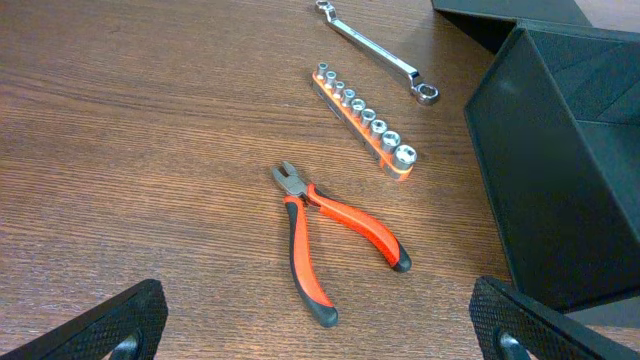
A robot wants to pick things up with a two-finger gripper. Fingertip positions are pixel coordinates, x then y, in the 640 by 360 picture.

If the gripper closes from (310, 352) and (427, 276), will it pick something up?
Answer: No

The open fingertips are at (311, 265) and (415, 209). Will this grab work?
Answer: No

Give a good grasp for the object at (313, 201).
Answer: [[274, 287], [392, 222]]

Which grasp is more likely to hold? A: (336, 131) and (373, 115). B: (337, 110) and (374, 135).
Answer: A

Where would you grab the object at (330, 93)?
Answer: [[329, 131], [380, 114]]

